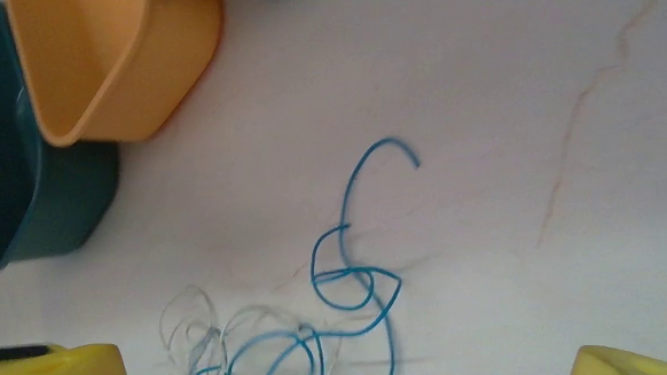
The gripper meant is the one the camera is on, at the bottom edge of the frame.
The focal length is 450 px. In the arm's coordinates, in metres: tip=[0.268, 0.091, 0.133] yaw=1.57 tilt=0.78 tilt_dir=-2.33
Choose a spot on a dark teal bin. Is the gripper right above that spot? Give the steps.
Dark teal bin: at (44, 196)
Where the gripper would land: (512, 296)
Error right in the picture ≈ -0.321 m
Error up in the picture ≈ 0.050 m
Picture right, in the arm's axes = (cos(yaw), sin(yaw)) = (cos(1.57), sin(1.57)) = (0.001, 1.000)
Picture up, in the arm's axes = (-sin(yaw), cos(yaw)) = (-1.000, 0.001)
Move = error right · picture right + error up · picture up = -0.321 · (0.001, 1.000) + 0.050 · (-1.000, 0.001) = (-0.050, -0.321) m
New position = tip + move = (0.268, 0.091) + (-0.050, -0.321) = (0.218, -0.230) m
Length of the move = √((-0.050)² + (-0.321)²) = 0.325 m
Lined up (within 0.02 m)? 0.325 ≥ 0.02, so no
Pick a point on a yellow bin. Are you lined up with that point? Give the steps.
Yellow bin: at (118, 34)
Where the gripper would land: (512, 296)
Error right in the picture ≈ -0.323 m
Error up in the picture ≈ 0.192 m
Picture right, in the arm's axes = (cos(yaw), sin(yaw)) = (cos(1.57), sin(1.57)) = (0.001, 1.000)
Picture up, in the arm's axes = (-sin(yaw), cos(yaw)) = (-1.000, 0.001)
Move = error right · picture right + error up · picture up = -0.323 · (0.001, 1.000) + 0.192 · (-1.000, 0.001) = (-0.192, -0.323) m
New position = tip + move = (0.268, 0.091) + (-0.192, -0.323) = (0.076, -0.232) m
Length of the move = √((-0.192)² + (-0.323)²) = 0.376 m
Lined up (within 0.02 m)? 0.376 ≥ 0.02, so no
